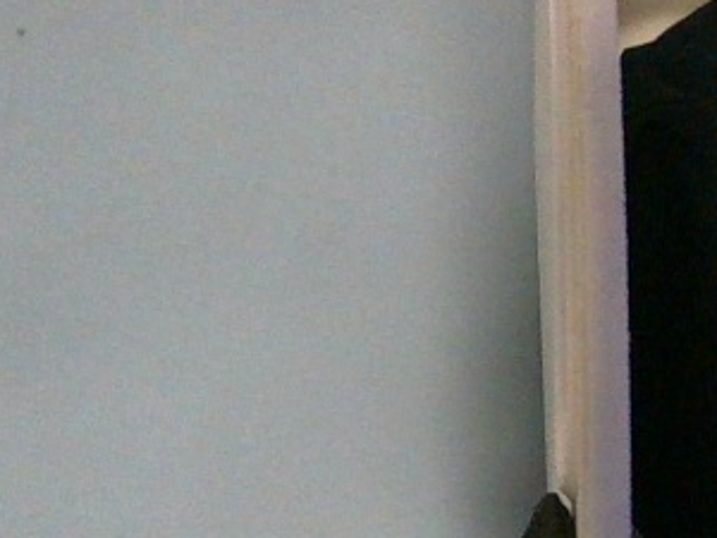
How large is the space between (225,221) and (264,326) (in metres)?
0.04

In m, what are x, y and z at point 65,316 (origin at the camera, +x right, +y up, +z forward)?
(-0.101, -0.017, 0.348)

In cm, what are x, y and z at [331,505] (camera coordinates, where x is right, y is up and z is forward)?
(-0.8, -7.7, 30.8)

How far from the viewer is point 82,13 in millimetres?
377

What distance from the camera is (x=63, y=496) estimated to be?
0.33 meters

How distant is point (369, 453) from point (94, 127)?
0.516 ft

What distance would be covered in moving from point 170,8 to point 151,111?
0.04 metres

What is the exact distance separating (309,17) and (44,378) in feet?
0.52

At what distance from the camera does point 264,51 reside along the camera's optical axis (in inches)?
13.93

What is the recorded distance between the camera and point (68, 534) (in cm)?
32.8

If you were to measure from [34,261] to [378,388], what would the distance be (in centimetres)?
13.5

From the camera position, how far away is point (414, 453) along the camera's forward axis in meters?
0.30

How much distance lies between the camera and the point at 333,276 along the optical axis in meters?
0.33

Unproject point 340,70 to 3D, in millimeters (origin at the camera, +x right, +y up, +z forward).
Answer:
(-5, 69, 345)

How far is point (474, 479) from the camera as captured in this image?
0.30 meters

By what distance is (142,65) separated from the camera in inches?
14.37

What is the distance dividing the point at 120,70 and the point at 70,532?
0.542 feet

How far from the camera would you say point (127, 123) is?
36.1cm
